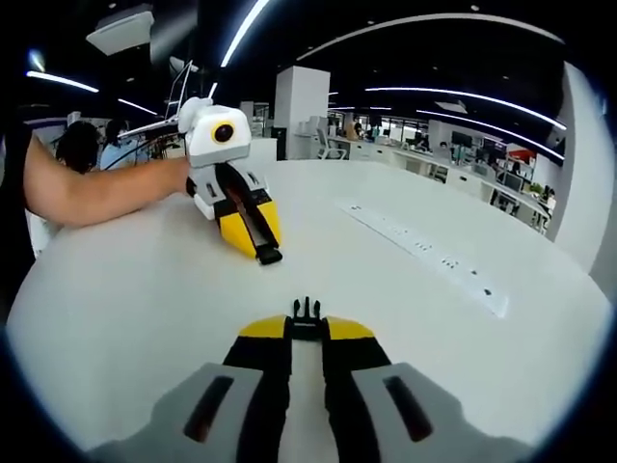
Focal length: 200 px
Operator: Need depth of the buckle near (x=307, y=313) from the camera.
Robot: Around 132 mm.
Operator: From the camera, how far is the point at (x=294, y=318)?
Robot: Around 126 mm.
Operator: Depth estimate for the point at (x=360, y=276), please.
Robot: Around 173 mm.
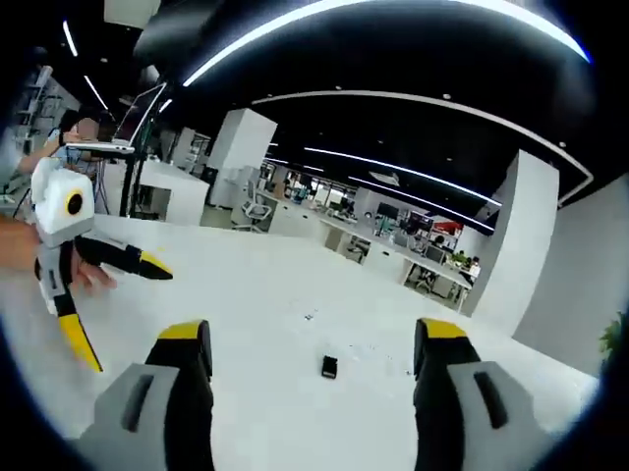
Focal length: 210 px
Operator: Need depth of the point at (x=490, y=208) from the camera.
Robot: Around 3627 mm.
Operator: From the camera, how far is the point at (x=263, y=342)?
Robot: Around 247 mm.
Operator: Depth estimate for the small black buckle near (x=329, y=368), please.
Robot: Around 232 mm.
